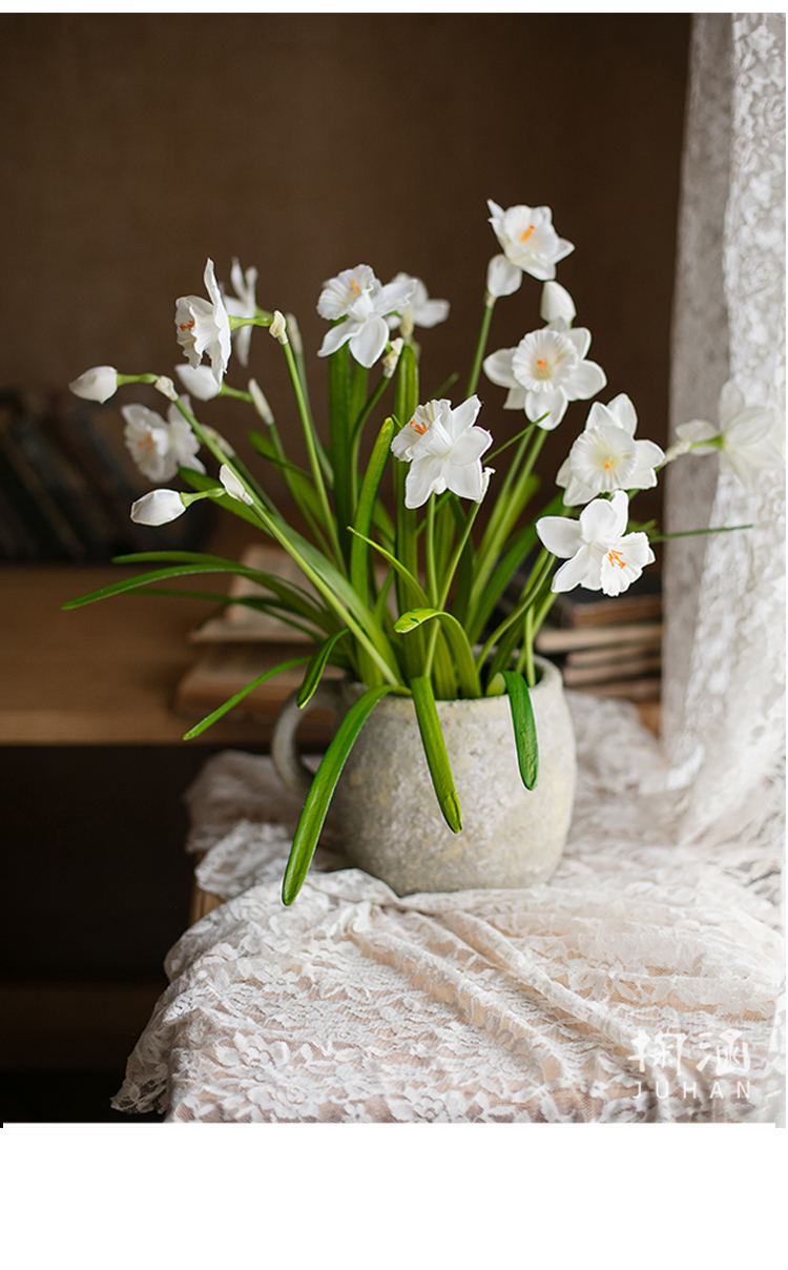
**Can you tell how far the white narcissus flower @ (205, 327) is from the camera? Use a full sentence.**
Relative to the camera, the white narcissus flower @ (205, 327) sits at a depth of 0.764 m.

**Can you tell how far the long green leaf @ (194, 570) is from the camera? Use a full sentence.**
Relative to the camera, the long green leaf @ (194, 570) sits at a depth of 0.860 m.

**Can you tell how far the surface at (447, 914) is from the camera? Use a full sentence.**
Relative to the camera, the surface at (447, 914) sits at a depth of 0.850 m.

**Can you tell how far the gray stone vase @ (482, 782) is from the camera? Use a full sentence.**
Relative to the camera, the gray stone vase @ (482, 782) sits at a depth of 0.840 m.

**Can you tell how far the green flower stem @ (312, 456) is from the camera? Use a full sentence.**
Relative to the camera, the green flower stem @ (312, 456) sits at a depth of 0.849 m.

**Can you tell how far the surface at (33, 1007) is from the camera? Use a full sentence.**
Relative to the camera, the surface at (33, 1007) sits at a depth of 0.817 m.

